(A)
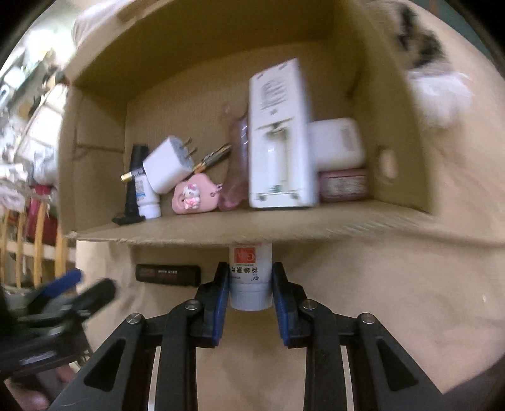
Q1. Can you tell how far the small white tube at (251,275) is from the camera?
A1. roughly 10.6 centimeters

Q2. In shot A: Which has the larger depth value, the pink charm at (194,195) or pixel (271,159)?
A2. the pink charm at (194,195)

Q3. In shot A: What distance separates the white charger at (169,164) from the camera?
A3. roughly 15.9 centimeters

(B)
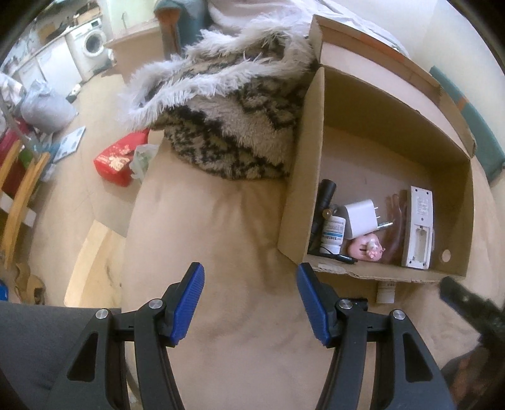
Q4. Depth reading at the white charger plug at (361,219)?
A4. roughly 20.3 centimeters

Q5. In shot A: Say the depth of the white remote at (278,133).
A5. roughly 12.6 centimeters

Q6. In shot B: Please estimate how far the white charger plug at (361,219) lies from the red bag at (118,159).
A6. roughly 88.5 centimeters

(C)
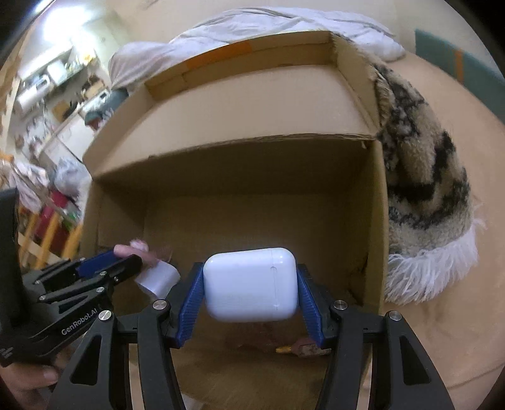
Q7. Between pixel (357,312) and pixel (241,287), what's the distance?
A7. roughly 6.0 centimeters

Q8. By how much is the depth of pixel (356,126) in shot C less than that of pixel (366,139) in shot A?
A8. 3.5 centimeters

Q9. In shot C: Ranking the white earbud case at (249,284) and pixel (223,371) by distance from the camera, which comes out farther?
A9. pixel (223,371)

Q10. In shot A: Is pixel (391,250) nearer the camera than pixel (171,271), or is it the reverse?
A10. pixel (391,250)

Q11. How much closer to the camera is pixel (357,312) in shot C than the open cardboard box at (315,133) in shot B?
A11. 7.2 centimeters

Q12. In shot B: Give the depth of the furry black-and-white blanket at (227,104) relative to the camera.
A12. roughly 19.6 centimeters

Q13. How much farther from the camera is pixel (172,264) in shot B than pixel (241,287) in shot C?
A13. 9.7 centimeters

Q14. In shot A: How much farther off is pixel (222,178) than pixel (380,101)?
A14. roughly 8.4 centimeters

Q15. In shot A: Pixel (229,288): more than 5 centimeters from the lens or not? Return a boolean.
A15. true

